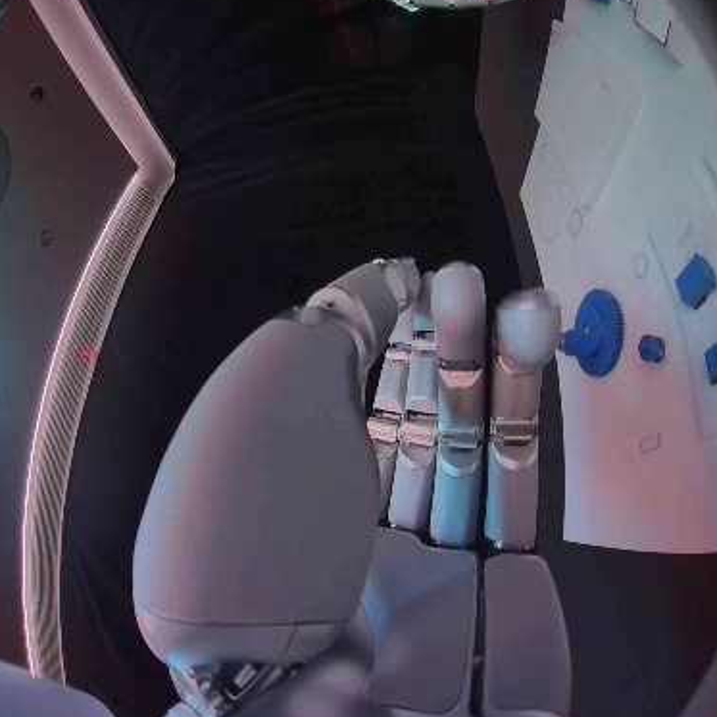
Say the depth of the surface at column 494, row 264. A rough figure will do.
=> Around 74 centimeters
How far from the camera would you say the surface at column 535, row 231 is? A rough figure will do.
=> Around 30 centimeters
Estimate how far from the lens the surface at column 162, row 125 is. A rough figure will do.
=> Around 134 centimeters
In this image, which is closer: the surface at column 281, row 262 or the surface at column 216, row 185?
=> The surface at column 281, row 262
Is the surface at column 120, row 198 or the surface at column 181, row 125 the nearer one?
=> The surface at column 120, row 198
